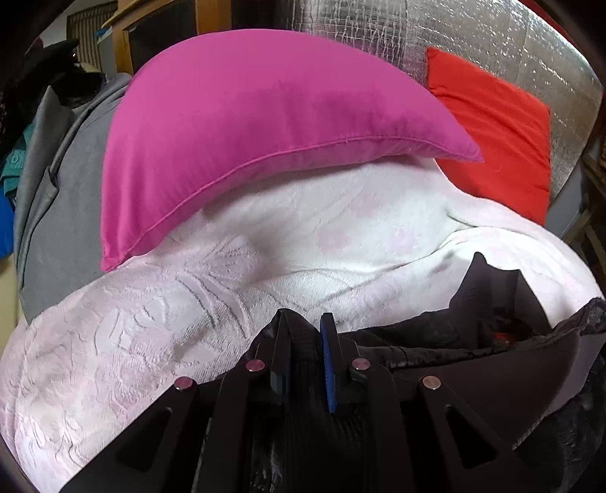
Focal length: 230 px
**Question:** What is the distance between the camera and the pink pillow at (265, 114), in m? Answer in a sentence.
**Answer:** It's 0.120 m away.

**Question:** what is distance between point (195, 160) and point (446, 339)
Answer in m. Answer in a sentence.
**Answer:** My estimate is 0.227 m.

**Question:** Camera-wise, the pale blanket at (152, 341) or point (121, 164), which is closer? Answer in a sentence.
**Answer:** It looks like point (121, 164) is nearer.

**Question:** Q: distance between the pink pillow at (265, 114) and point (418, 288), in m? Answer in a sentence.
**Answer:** That's roughly 0.211 m.

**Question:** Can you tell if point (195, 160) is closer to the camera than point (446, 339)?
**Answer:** Yes

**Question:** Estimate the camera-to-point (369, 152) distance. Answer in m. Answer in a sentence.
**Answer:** It's about 0.174 m away.

